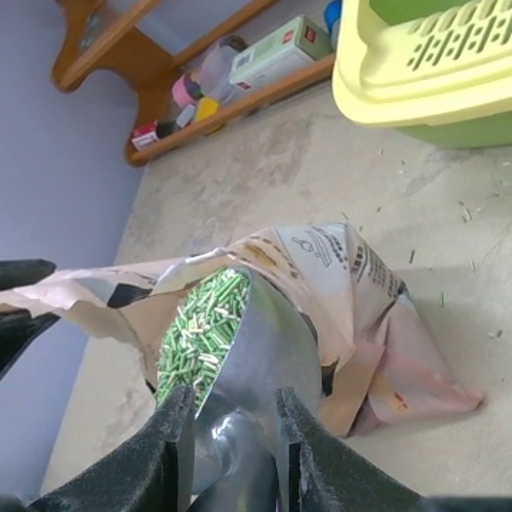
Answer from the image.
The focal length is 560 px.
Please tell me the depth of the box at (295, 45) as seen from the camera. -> 20 inches
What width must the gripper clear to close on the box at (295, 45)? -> 2 inches
